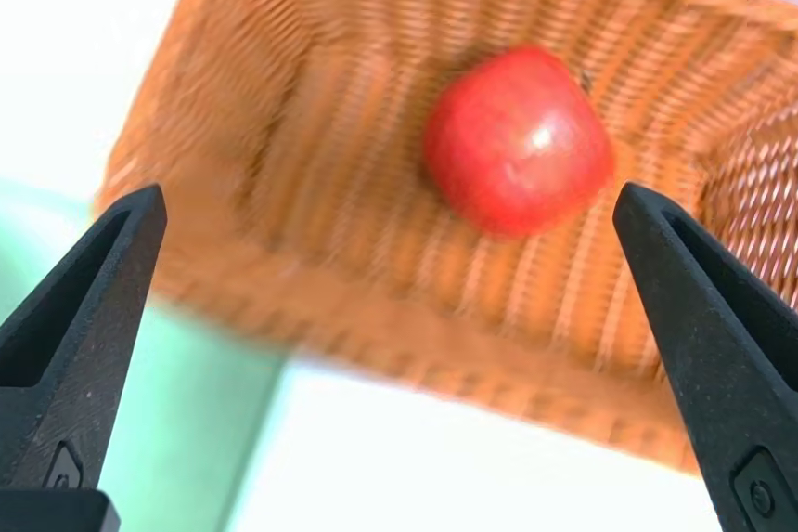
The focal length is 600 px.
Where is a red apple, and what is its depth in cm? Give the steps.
Position in the image: (519, 143)
Opposite edges: (471, 71), (557, 221)
Apparent size = √((557 - 471)² + (221 - 71)²) = 173 px
Real size ≈ 7.8 cm
Depth = focal length × real size / apparent size = 600 × 7.8 / 173 = 27.1 cm
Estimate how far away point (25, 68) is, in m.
0.338
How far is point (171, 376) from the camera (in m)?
0.299
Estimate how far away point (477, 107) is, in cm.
26.2
